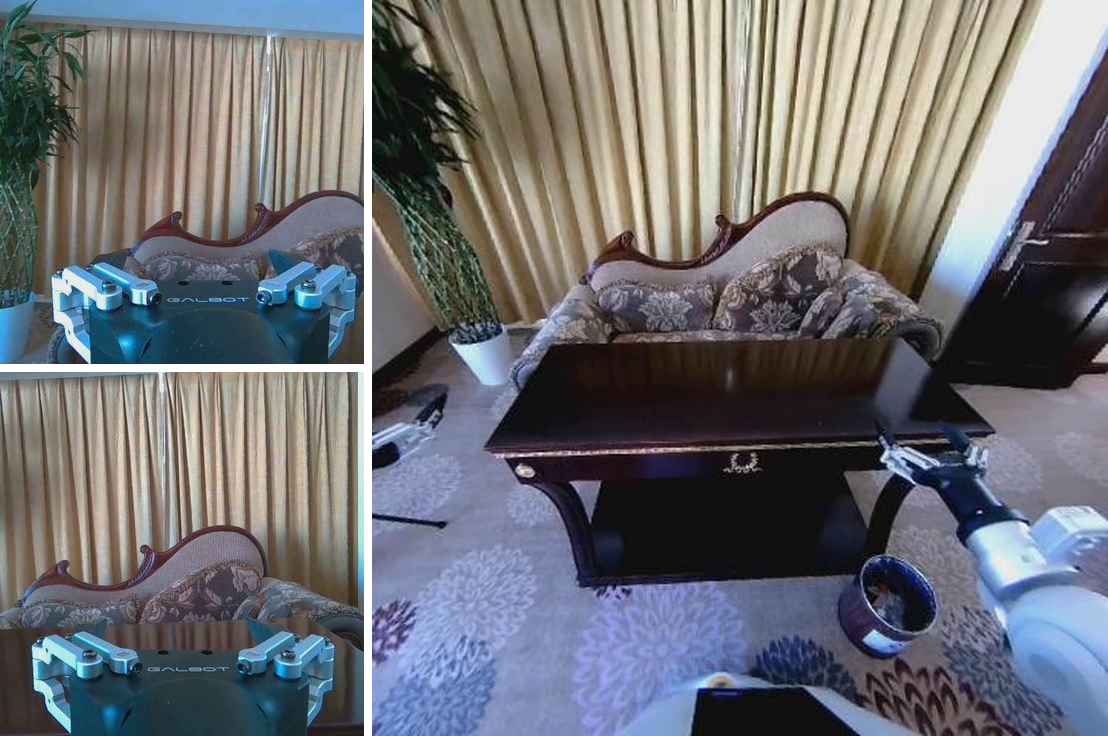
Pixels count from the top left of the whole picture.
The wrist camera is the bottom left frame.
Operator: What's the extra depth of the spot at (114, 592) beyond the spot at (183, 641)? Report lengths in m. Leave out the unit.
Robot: 1.27
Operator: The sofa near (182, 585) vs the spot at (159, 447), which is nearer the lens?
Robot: sofa near (182, 585)
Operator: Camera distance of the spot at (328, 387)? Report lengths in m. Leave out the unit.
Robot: 2.57
